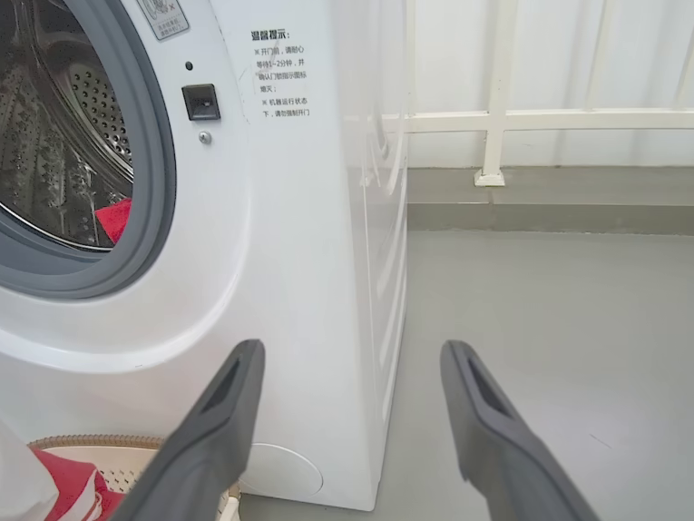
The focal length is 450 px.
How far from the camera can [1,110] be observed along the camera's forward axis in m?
0.556

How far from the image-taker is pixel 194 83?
277 millimetres

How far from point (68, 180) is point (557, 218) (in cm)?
95.1

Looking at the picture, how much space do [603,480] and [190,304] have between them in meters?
0.502

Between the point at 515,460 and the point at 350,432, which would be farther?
the point at 350,432

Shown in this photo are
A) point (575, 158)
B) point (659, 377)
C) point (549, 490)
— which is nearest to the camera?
point (549, 490)

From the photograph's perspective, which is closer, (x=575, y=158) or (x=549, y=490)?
(x=549, y=490)

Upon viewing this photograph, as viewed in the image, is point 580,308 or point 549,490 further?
point 580,308

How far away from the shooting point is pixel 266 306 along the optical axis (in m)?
0.338

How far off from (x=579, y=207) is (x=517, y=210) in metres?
0.128

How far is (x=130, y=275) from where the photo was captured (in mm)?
373

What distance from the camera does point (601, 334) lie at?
0.714m

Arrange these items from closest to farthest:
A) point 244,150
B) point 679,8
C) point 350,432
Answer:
1. point 244,150
2. point 350,432
3. point 679,8

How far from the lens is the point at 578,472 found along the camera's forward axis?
0.518 m

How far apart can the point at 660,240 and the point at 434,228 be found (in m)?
0.472

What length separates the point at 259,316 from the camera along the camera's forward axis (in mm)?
345

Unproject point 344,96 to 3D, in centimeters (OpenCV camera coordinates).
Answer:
(-0.2, -9.3, 25.5)

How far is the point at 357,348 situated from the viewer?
34.6 cm

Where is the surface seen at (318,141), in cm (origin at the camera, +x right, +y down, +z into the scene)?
(-1.7, -7.0, 26.3)

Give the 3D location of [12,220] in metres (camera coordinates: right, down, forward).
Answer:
(-0.359, -0.044, 0.461)

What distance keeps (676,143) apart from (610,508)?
96.1 cm

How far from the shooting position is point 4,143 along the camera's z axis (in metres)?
0.554

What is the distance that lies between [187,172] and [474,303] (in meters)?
0.618
